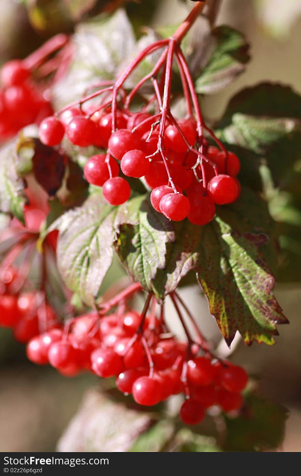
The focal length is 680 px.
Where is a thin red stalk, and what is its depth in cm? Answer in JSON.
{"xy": [194, 323], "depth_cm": 22.8}
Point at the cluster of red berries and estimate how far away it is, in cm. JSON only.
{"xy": [135, 357], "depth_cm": 21.5}
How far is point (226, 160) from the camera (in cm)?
20.0
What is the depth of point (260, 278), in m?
0.197
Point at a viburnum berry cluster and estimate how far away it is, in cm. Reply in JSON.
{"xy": [152, 141], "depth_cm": 18.7}
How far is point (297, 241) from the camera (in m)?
0.276
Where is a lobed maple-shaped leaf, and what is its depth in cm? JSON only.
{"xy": [210, 262], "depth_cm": 19.9}
